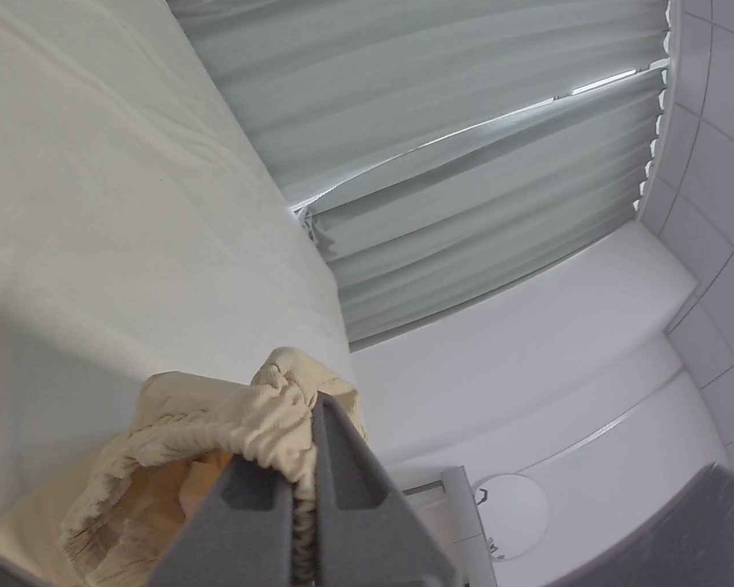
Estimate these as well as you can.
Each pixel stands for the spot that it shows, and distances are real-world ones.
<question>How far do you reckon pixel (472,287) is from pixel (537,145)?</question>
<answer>104 centimetres.</answer>
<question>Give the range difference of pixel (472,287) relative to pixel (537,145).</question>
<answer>79 centimetres.</answer>
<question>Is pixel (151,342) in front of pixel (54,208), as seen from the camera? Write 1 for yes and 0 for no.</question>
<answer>0</answer>
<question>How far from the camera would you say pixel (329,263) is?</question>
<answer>166 centimetres.</answer>
